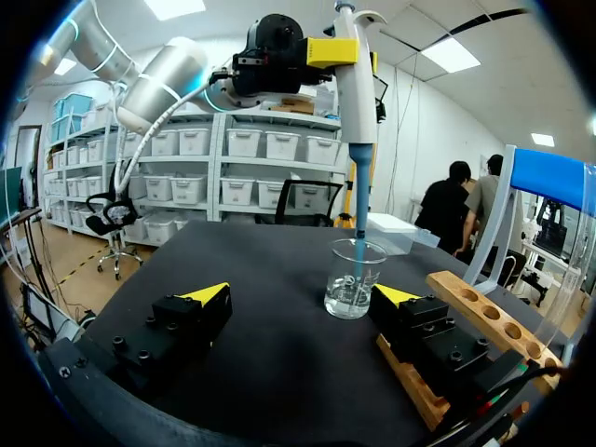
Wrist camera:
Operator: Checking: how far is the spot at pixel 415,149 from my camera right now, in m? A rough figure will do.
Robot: ~2.31 m
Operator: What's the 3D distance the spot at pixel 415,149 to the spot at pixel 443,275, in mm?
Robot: ~2810 mm
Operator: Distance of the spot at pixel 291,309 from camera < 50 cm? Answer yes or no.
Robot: yes
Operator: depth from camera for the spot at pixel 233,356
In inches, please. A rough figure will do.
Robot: ~5 in
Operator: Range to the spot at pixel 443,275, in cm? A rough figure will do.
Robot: ~15 cm
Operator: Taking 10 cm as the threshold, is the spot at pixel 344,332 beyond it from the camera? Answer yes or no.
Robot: yes
